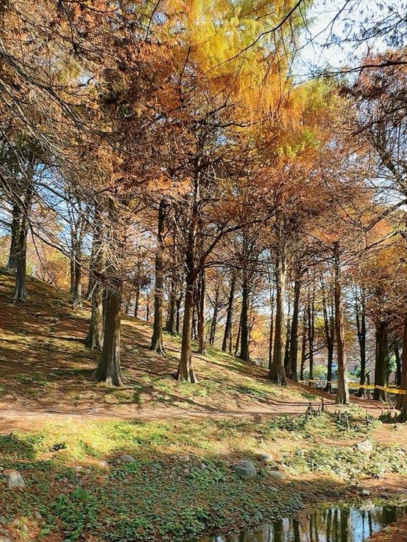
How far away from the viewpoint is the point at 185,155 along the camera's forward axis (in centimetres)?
1056

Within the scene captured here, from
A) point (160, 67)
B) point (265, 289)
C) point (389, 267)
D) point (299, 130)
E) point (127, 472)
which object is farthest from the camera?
point (265, 289)

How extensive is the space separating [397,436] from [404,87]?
26.4 feet

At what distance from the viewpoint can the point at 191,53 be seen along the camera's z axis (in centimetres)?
860

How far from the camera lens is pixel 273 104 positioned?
7580 millimetres

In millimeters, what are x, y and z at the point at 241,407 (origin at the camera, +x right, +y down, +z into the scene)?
(1075, 3853, 12169)

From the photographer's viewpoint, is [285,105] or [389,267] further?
[389,267]

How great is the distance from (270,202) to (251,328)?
1934cm

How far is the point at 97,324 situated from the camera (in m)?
13.9

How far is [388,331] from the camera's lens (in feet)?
69.3

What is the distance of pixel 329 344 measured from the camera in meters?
22.9

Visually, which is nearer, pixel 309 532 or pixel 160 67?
pixel 309 532

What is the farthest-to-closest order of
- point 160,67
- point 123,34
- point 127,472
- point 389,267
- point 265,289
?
point 265,289
point 389,267
point 160,67
point 127,472
point 123,34

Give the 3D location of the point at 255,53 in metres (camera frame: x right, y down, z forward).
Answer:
(0.49, -2.05, 4.23)

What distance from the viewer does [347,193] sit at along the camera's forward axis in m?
10.7

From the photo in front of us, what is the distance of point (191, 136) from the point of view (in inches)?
419

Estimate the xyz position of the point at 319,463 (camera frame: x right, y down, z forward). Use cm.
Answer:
(221, 367, 819)

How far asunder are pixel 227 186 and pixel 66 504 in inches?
362

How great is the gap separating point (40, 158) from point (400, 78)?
4.17 m

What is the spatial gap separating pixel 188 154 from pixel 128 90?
12.9ft

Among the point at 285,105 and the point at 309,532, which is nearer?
the point at 309,532

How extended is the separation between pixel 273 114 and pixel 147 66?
314 cm

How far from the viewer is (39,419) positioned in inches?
289
